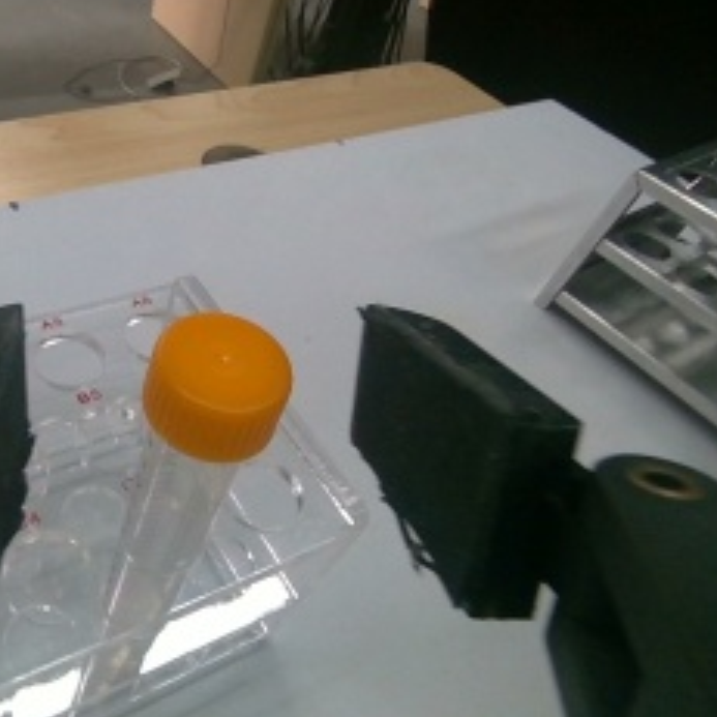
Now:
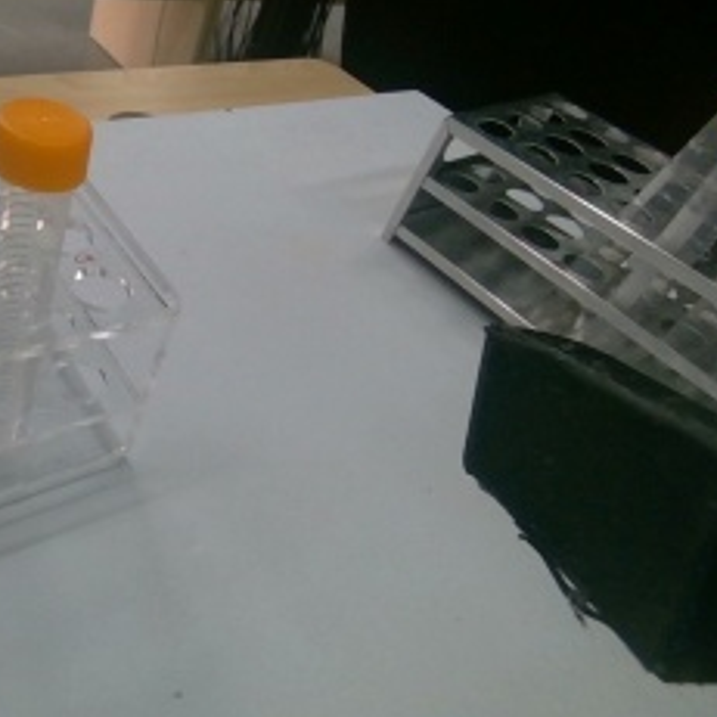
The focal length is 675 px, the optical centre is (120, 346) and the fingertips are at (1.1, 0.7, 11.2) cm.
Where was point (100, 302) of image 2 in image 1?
[262, 519]
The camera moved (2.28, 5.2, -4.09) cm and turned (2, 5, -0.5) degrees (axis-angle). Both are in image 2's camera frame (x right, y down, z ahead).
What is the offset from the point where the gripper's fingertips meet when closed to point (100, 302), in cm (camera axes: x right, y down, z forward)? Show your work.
Match in image 1: (262, 519)
Lens distortion: small
Without the rotation = (262, 519) rotated by (-2, -5, 0.5) degrees = (201, 543)
Shift in y = 543 - 302 = 241 px
Pixels from centre = 543 - 346 = 197 px
Depth = (focal length · move down - pixels from centre · move ahead) / shift = (675 · 5.2 - 197 · (-4.09)) / 241 = (3510 - (-805.73)) / 241 = 4315.73 / 241 = 17.9 cm
Right of the camera = (x - centre x) · depth / focal length = (100 - 120) · 17.9 / 675 = -0.5 cm
Down from the camera = (y - centre y) · depth / focal length = (302 - 346) · 17.9 / 675 = -1.2 cm
Offset = (right, down, depth) - fingertips = (-0.5, -1.2, 17.9) - (1.1, 0.7, 11.2) = (-1.6, -1.9, 6.7) cm
Would closing now pinch that exact spot? no
